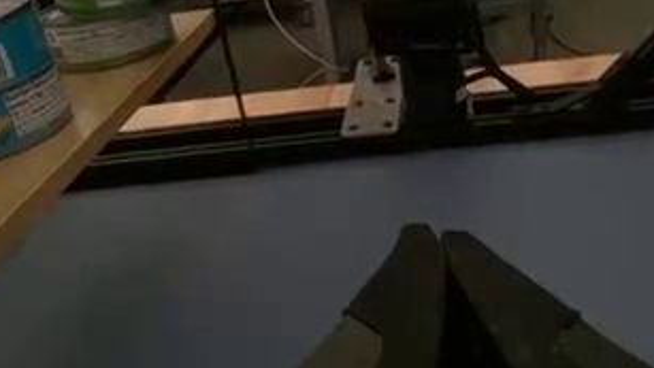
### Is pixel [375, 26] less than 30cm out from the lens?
no

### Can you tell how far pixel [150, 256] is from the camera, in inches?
The depth is 20.8in.

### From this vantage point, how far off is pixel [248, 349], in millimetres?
The camera is 416mm from pixel [248, 349].

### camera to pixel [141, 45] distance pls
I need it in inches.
Close to 18.0in.

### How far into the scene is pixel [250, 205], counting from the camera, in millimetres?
Maybe 568mm.

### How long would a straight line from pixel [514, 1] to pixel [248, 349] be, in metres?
Estimated: 3.164m.

